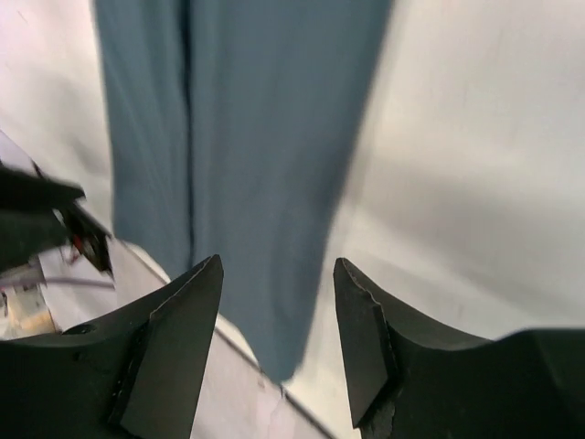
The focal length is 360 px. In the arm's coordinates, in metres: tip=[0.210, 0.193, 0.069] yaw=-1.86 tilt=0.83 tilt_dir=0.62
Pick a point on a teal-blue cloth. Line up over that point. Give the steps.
Teal-blue cloth: at (236, 98)
Where the gripper would land: (351, 223)
Gap right in the picture ≈ -0.080 m
Gap up in the picture ≈ 0.059 m
Picture right, in the arm's axes = (cos(yaw), sin(yaw)) = (cos(-1.86), sin(-1.86)) = (-0.285, -0.958)
Picture up, in the arm's axes = (-sin(yaw), cos(yaw)) = (0.958, -0.285)
Move = gap right × picture right + gap up × picture up = -0.080 × (-0.285, -0.958) + 0.059 × (0.958, -0.285) = (0.079, 0.060) m
New position = tip + move = (0.210, 0.193) + (0.079, 0.060) = (0.289, 0.253) m
Length of the move = √(0.079² + 0.060²) = 0.099 m
Lined up before the move (within 0.02 m)? 0.099 ≥ 0.02, so no
